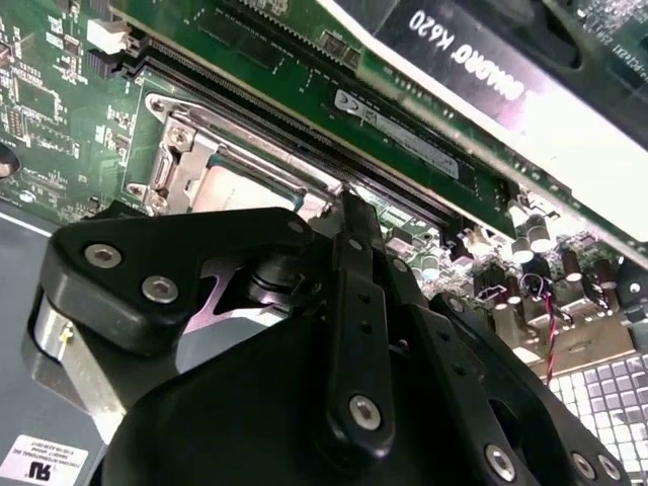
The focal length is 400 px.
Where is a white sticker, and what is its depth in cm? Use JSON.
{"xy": [347, 103], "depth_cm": 12.1}
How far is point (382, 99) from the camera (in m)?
0.131
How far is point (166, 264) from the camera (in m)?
0.081
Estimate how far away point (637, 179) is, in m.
0.064
